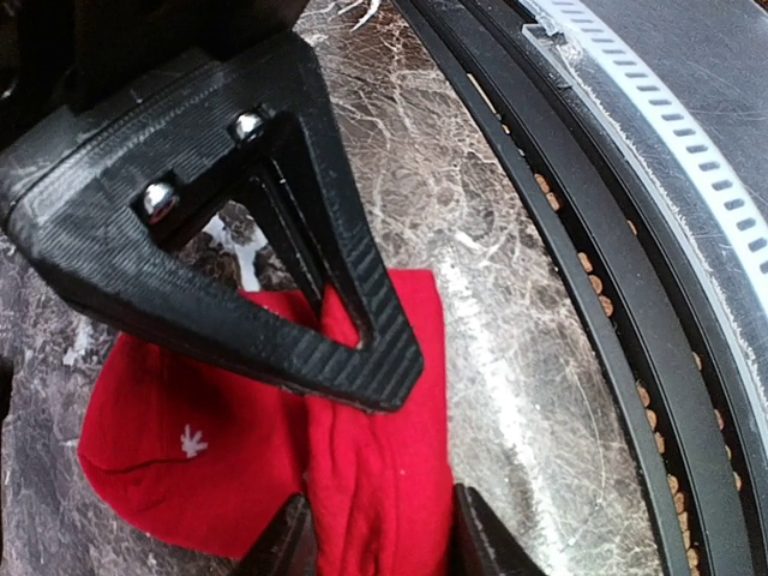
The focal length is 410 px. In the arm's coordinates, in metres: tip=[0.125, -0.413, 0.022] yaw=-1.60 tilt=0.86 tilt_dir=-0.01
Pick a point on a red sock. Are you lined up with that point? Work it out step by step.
Red sock: at (379, 480)
Spot straight below the gripper: (382, 504)
Error right in the image ≈ 0.000 m
Error up in the image ≈ 0.006 m
Image right, in the arm's axes = (cos(yaw), sin(yaw)) = (cos(-1.60), sin(-1.60)) = (-0.029, -1.000)
Image up, in the arm's axes = (-sin(yaw), cos(yaw)) = (1.000, -0.029)
Move = error right * image right + error up * image up = 0.000 * (-0.029, -1.000) + 0.006 * (1.000, -0.029) = (0.006, 0.000) m
New position = tip + move = (0.125, -0.413) + (0.006, 0.000) = (0.131, -0.413) m
Length of the move = sqrt(0.006^2 + 0.000^2) = 0.006 m
Lined up (within 0.02 m)? 0.006 < 0.02, so yes
